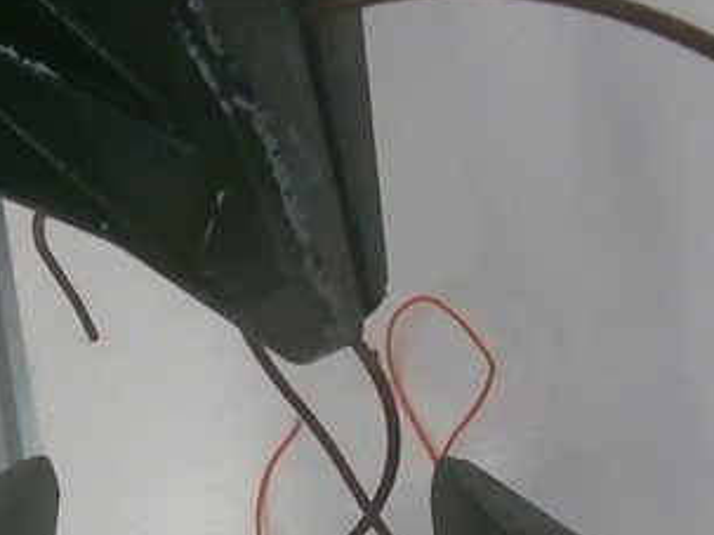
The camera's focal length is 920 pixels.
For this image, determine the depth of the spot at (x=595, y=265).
0.324m.
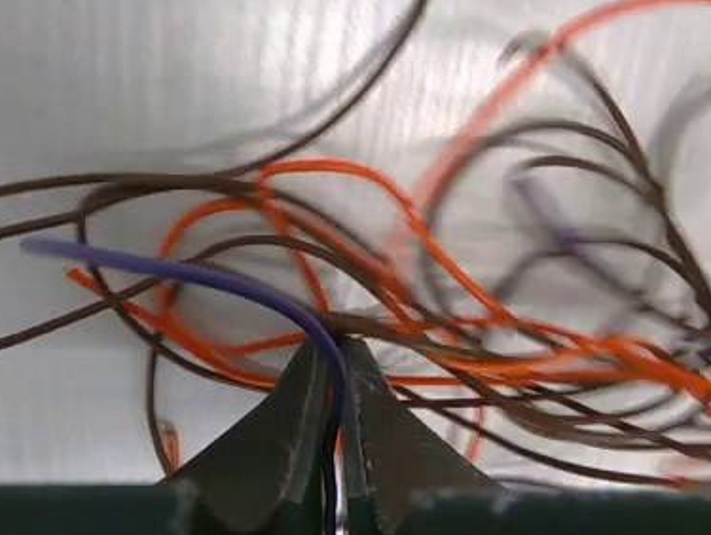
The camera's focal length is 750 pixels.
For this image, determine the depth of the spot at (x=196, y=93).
0.127m.
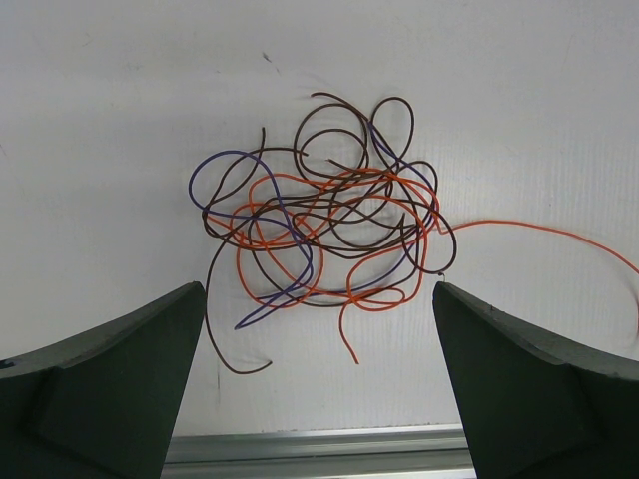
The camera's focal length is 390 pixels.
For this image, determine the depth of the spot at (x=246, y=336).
0.289m.
